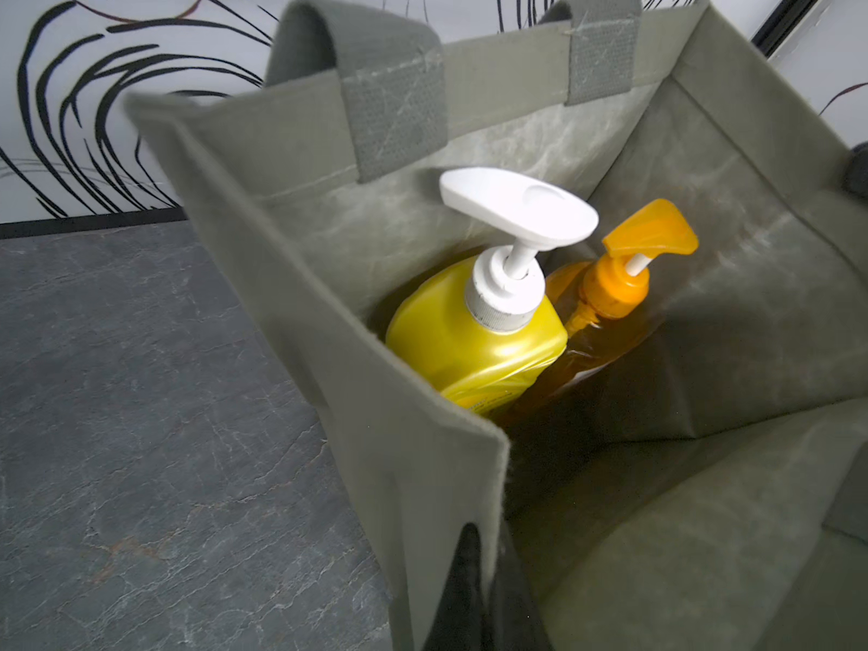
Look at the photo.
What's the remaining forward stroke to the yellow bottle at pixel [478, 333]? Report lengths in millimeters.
89 millimeters ahead.
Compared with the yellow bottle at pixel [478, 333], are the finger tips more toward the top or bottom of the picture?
The finger tips are nearer the bottom of the picture than the yellow bottle at pixel [478, 333].
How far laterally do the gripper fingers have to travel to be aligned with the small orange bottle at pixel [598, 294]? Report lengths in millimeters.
Something like 62 millimeters to the right.
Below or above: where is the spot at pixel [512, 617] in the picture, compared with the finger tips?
The spot at pixel [512, 617] appears below the finger tips in the picture.
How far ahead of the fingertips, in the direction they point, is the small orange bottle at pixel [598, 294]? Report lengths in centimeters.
Close to 12.2 centimeters.
